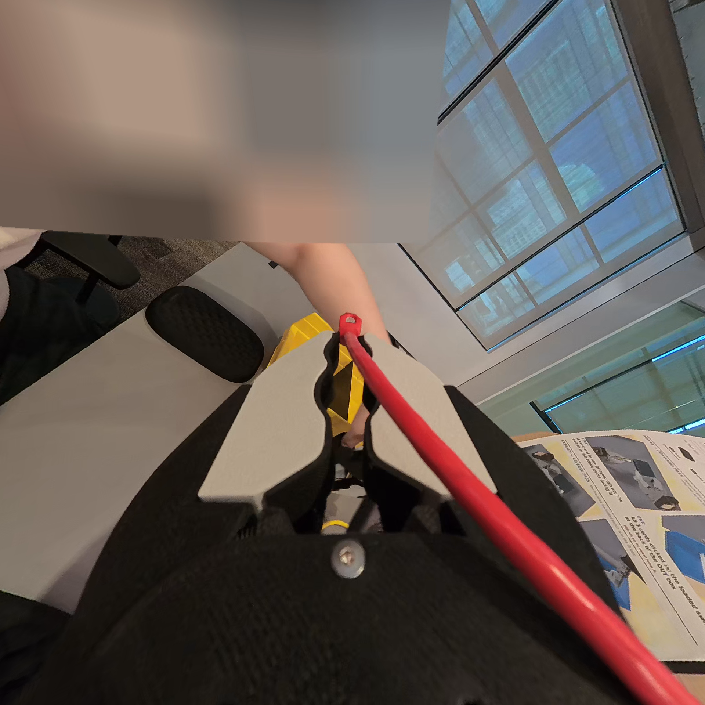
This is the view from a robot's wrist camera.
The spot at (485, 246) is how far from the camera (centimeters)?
298.0 cm, roughly.

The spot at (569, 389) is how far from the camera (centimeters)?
393.4 cm, roughly.

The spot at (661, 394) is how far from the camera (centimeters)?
388.5 cm, roughly.

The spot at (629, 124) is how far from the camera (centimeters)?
237.8 cm, roughly.

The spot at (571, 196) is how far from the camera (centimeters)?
268.7 cm, roughly.

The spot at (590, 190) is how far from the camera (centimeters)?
264.9 cm, roughly.

